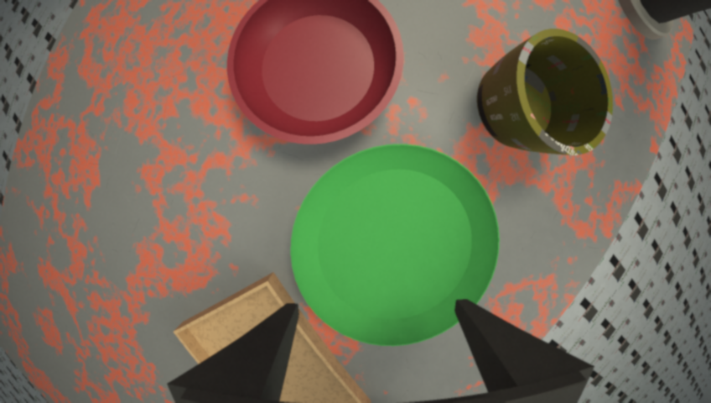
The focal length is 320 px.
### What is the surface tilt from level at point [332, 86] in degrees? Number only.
0

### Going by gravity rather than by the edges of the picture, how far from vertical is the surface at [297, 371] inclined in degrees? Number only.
90

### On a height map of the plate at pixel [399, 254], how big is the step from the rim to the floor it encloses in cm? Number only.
1.3

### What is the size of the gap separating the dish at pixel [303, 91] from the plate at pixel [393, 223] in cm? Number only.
1.4

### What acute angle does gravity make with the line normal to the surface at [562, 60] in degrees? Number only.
88

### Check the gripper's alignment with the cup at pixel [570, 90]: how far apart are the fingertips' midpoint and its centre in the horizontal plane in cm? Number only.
16.4

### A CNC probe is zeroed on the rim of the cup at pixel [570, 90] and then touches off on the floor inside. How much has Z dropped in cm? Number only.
6.5

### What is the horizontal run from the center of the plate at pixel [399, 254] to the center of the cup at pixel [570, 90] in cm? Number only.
14.8

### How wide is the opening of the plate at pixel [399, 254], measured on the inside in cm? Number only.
15.3

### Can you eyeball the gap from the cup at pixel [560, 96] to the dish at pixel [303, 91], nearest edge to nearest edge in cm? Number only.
6.0

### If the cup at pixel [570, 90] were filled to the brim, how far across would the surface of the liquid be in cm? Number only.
6.8

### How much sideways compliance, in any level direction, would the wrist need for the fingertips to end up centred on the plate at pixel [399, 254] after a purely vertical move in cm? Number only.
2.1

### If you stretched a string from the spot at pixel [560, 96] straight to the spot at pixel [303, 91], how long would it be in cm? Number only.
19.6

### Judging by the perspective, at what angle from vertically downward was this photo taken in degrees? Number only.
8

